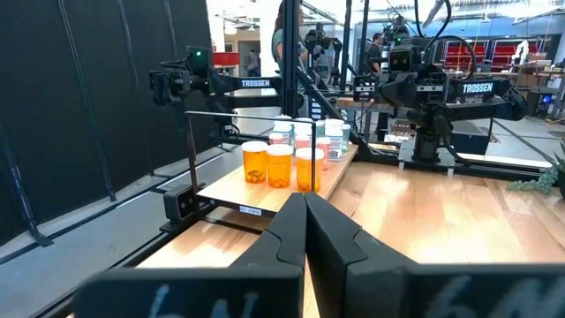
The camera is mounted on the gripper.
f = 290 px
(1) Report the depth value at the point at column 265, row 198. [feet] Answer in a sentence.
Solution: I'd estimate 1.5 feet.
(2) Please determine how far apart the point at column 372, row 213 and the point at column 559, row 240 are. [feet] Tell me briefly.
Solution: Looks like 0.9 feet.
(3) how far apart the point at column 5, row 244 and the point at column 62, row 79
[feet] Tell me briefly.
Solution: ~3.8 feet
